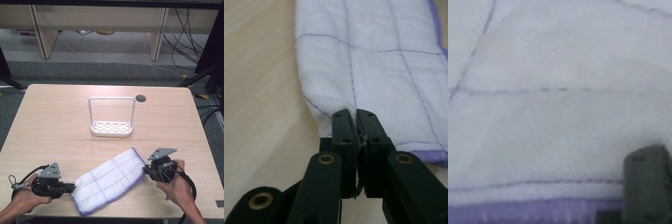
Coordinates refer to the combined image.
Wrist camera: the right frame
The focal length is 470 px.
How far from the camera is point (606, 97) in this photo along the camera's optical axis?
13.6cm

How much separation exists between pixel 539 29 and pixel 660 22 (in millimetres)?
40

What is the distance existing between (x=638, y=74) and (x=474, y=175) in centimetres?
5.7

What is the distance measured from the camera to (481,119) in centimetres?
13.9

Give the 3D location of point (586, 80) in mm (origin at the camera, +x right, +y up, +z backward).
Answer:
(9, 9, -144)

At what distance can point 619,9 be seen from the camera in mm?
163

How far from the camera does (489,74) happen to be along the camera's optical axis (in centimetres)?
15.2

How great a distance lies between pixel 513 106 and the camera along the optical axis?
14.2 cm

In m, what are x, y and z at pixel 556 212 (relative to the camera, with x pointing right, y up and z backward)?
(0.000, -0.022, -0.102)

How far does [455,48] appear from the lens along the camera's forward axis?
15.9cm

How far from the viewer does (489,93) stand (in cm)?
14.8

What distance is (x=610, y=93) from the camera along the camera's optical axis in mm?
137

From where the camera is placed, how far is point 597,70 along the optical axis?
147 millimetres

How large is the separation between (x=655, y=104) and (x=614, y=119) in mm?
14

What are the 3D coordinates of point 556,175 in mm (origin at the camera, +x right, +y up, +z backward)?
(0, -15, -111)
